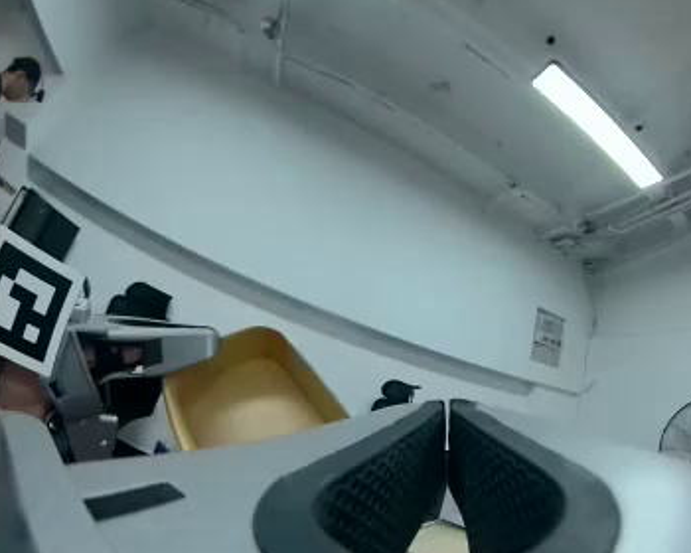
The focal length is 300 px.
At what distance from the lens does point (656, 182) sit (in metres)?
1.277

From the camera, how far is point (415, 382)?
244.6cm

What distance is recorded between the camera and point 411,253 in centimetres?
249.3

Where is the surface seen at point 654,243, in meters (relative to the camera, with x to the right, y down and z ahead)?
(3.255, -0.286, 2.042)

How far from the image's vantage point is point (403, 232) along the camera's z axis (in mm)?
2518

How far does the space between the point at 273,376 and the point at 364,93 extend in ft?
7.997

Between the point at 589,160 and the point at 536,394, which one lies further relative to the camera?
the point at 536,394

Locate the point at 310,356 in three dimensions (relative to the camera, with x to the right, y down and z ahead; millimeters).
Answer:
(-273, 601, 2332)

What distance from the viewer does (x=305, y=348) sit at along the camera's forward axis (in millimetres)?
2335

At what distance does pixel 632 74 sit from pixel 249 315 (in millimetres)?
3387

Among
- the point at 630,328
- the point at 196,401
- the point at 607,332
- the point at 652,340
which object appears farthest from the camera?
the point at 607,332

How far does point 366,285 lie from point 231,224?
1.099 meters

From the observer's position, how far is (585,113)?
1.223 m

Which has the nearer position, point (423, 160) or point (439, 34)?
point (439, 34)

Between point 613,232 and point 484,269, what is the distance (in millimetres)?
1539

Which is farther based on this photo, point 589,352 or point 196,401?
point 589,352

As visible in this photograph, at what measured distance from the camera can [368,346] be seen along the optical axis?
242.7cm

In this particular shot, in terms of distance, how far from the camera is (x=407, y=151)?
266.8 centimetres

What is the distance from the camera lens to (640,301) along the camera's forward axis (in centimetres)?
216.4

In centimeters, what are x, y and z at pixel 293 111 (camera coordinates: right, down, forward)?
(-53.1, -142.0, 250.0)

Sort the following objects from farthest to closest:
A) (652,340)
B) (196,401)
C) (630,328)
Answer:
(630,328) → (652,340) → (196,401)

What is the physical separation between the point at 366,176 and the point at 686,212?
3.320 metres

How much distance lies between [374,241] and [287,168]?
0.921 m
